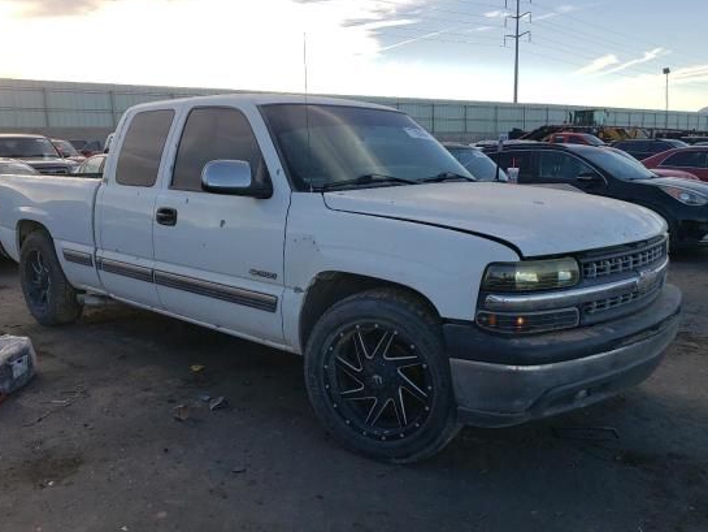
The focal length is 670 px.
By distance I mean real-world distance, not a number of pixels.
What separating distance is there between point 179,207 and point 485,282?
2.33 meters

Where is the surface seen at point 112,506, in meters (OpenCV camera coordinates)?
(-1.17, 1.16, 3.16)

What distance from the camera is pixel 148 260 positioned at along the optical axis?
4.81m

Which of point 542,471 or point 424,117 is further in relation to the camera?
point 424,117

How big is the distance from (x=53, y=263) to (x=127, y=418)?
7.82 ft

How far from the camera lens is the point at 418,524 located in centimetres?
305

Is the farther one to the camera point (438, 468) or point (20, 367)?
point (20, 367)

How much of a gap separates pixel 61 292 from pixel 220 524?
12.3 ft

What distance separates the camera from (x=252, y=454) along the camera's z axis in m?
3.71

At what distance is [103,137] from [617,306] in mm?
43001

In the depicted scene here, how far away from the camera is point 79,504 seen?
3.18m

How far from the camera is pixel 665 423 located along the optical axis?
415cm

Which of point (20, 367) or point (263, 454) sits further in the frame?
point (20, 367)

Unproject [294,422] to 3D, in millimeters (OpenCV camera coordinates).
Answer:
(-376, 978, 4144)

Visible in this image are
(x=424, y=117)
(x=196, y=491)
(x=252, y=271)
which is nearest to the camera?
(x=196, y=491)

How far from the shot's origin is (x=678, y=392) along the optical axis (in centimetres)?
466

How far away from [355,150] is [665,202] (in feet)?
23.1

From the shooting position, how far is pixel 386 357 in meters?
3.55

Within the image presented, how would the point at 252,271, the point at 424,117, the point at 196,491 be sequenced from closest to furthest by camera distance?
1. the point at 196,491
2. the point at 252,271
3. the point at 424,117

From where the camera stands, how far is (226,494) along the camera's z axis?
3.28 m

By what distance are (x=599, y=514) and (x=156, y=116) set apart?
13.0 feet

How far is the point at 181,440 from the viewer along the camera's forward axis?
387cm

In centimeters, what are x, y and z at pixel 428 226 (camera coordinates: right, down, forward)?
(36, -19, 330)
